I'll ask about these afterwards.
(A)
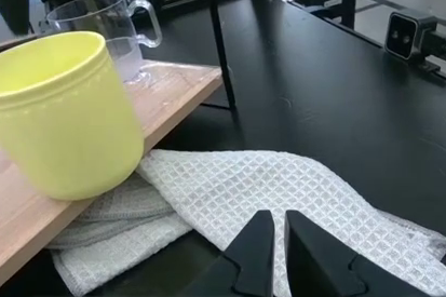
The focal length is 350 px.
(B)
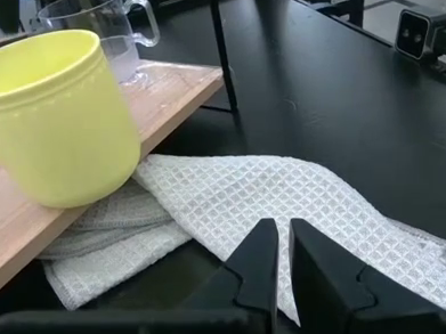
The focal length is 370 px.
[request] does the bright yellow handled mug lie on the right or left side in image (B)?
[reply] left
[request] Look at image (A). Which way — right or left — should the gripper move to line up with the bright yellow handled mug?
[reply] left
